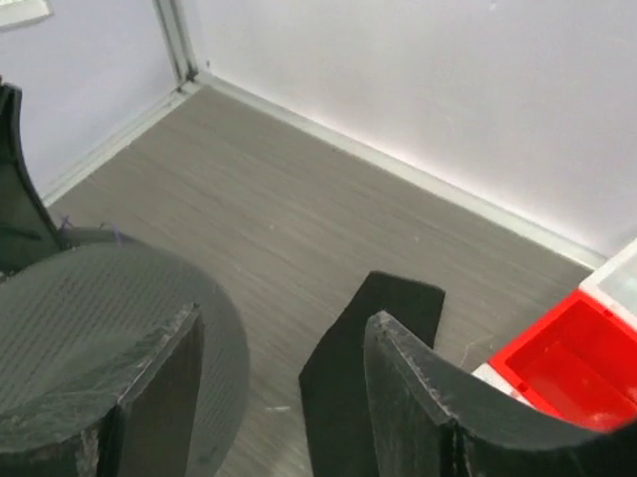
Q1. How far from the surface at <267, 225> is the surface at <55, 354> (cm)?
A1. 42.4 centimetres

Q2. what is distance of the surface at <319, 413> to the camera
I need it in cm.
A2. 53.2 centimetres

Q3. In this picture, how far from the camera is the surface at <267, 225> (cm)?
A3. 69.6 centimetres

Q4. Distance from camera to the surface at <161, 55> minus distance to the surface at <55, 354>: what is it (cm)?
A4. 60.4 centimetres

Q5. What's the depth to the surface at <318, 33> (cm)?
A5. 70.8 centimetres

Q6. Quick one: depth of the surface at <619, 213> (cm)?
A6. 60.4 centimetres

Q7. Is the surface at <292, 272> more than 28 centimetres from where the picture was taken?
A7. Yes

